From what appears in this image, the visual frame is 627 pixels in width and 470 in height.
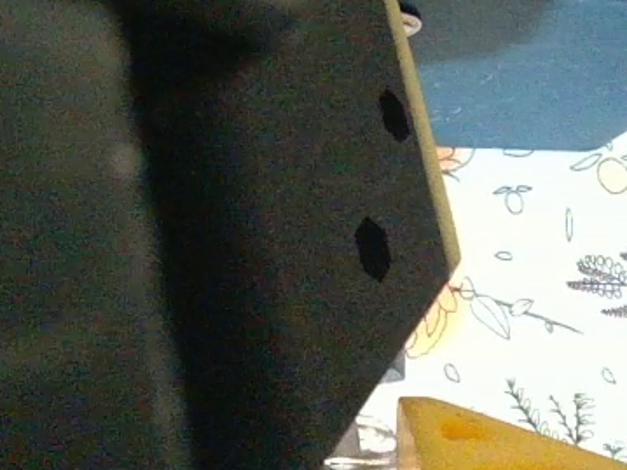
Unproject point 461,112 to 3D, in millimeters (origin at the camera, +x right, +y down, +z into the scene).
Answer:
(31, -25, 138)

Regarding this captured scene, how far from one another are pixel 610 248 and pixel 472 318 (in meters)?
0.040

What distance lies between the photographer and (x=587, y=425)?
0.510 feet

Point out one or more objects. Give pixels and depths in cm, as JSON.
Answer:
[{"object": "black block", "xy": [296, 224], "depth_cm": 5.3}]

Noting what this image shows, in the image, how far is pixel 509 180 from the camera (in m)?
0.164

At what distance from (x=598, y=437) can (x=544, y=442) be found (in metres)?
0.091

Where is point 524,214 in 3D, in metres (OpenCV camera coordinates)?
(0.051, -0.005, 0.163)

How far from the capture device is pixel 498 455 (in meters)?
0.074

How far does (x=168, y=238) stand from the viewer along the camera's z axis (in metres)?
0.051

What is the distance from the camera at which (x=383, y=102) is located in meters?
0.073

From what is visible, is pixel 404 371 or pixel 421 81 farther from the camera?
pixel 404 371

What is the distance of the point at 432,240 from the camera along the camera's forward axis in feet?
0.236

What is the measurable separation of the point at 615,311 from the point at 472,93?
70mm

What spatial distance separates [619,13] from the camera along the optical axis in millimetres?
97

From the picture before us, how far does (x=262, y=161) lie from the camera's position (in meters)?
0.052

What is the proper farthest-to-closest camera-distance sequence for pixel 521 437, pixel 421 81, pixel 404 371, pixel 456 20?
1. pixel 404 371
2. pixel 421 81
3. pixel 456 20
4. pixel 521 437

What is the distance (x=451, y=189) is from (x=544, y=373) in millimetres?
47

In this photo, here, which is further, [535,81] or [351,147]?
[535,81]
